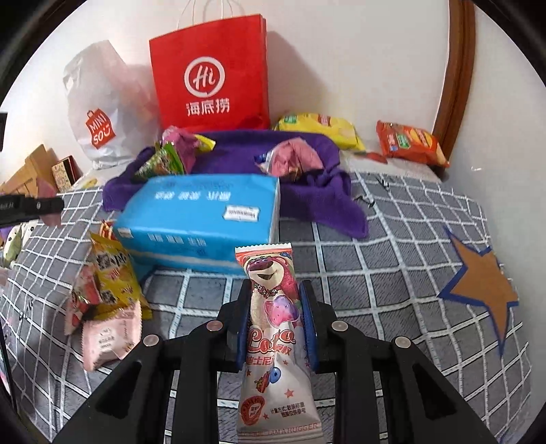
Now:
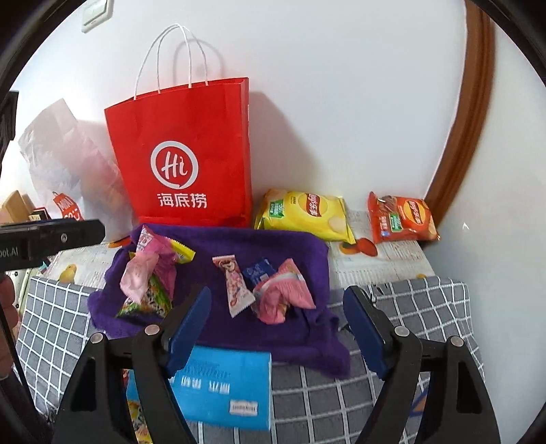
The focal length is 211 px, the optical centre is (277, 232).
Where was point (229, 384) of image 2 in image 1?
[230, 192]
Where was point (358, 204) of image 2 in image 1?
[368, 132]
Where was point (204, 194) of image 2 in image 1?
[227, 99]
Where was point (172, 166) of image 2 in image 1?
[202, 77]
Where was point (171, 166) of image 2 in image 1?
[201, 78]
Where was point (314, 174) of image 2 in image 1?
[324, 99]
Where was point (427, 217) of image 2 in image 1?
[434, 143]
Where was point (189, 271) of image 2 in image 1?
[207, 159]
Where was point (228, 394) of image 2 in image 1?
[226, 201]
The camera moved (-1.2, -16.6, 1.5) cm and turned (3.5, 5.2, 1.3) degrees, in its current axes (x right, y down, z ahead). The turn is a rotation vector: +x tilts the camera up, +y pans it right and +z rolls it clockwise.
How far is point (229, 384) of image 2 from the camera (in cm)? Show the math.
Match in image 1: (230, 192)
Lens distortion: too large to triangulate
Estimated depth ≈ 15.8 cm
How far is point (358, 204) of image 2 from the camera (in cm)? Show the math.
Match in image 1: (368, 132)
Lens distortion: too large to triangulate
Estimated depth ≈ 47.6 cm
